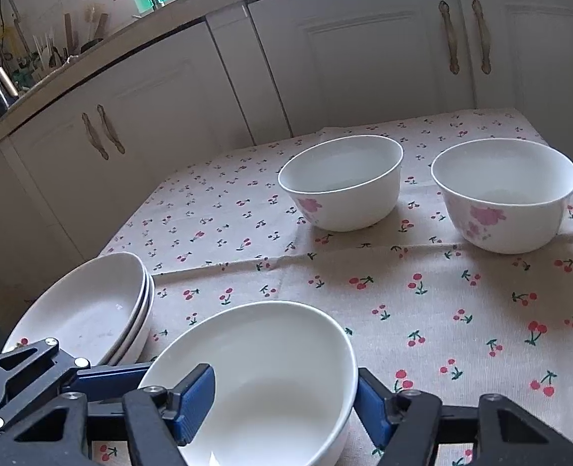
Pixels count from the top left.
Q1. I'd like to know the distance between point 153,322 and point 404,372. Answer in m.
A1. 0.214m

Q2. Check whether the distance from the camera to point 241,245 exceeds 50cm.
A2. no

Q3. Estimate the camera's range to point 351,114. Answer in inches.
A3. 28.1in

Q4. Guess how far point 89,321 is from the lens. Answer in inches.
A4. 12.8in

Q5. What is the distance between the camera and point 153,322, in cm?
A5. 30.4cm

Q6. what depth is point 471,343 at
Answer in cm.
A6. 19.0cm

